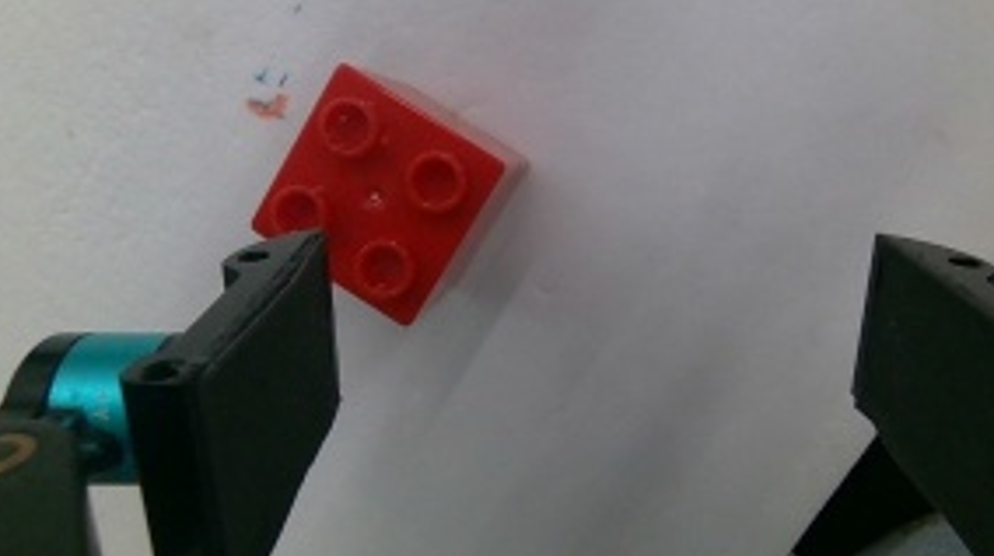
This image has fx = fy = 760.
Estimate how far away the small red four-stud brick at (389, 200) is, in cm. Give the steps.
Physical size: about 3.1 cm
Opposite edges: (294, 140), (459, 245)
Size in the image = sqrt((459 - 294)^2 + (245 - 140)^2) = 196 px
Distance = focal length * physical size / size in the image = 760 * 3.1 / 196 = 12.0 cm
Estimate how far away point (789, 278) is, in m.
0.148
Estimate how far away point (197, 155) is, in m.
0.161
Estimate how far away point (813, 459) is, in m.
0.149
